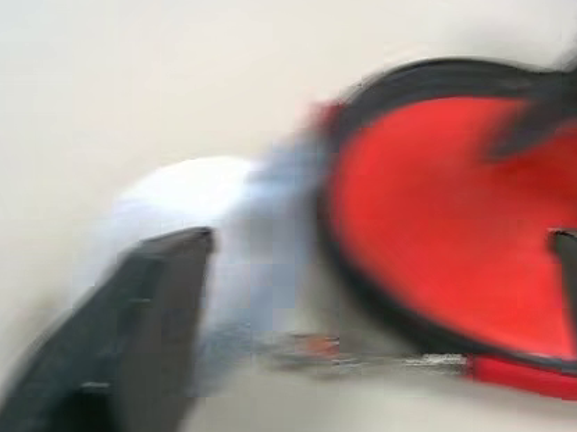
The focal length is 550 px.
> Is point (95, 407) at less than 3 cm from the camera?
no
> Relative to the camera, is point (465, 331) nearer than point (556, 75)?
yes
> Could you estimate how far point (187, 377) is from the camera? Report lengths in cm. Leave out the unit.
8.8
